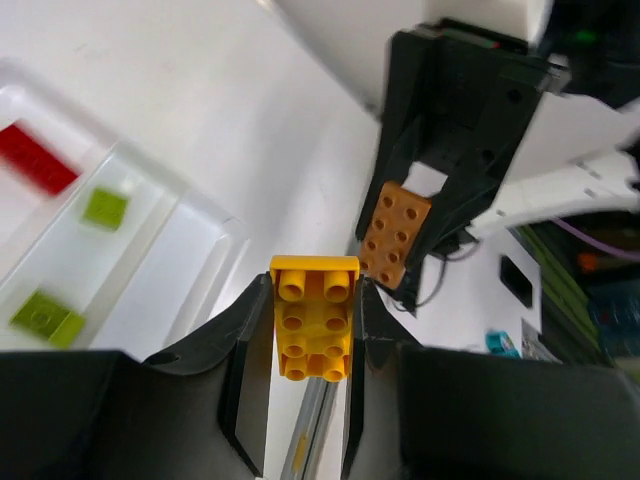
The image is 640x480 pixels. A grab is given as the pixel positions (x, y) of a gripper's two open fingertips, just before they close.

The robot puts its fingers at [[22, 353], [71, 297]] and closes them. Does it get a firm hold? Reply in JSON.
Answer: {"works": true}

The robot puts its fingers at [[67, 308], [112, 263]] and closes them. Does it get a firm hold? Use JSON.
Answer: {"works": false, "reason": "finger_hits_object"}

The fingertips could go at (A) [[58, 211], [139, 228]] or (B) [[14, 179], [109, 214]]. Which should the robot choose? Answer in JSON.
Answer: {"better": "A", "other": "finger_hits_object"}

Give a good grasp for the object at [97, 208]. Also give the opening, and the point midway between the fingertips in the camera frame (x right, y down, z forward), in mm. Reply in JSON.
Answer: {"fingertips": [[72, 202], [131, 220]], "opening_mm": 53, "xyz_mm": [-208, -31, 374]}

